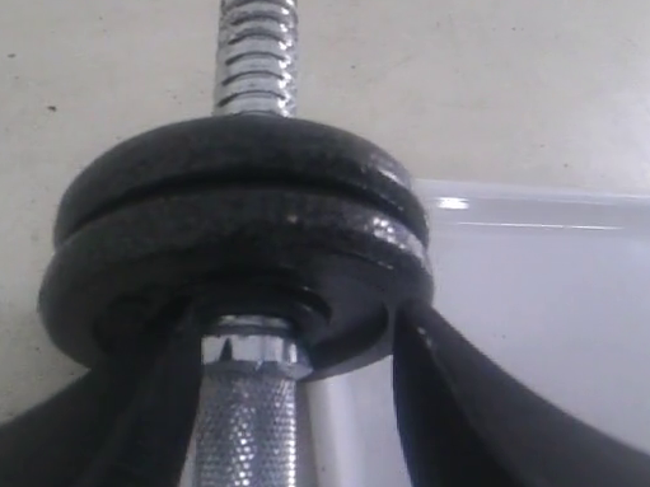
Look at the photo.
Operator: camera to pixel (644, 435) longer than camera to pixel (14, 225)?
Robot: Yes.
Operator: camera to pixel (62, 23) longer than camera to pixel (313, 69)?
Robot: No.
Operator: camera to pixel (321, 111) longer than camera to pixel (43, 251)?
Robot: Yes.
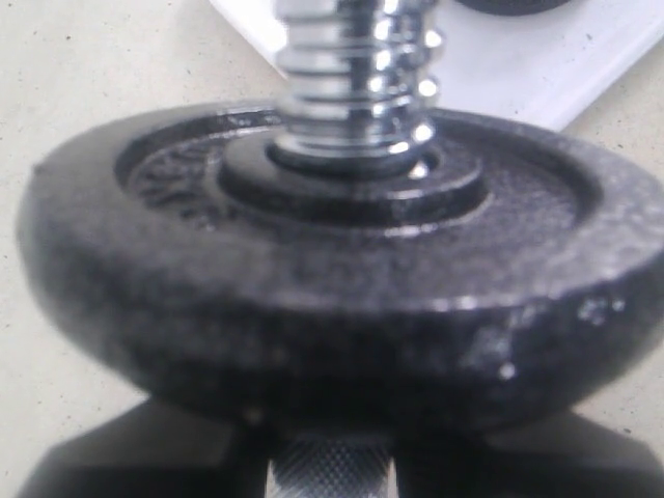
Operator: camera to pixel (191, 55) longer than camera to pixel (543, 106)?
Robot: Yes.
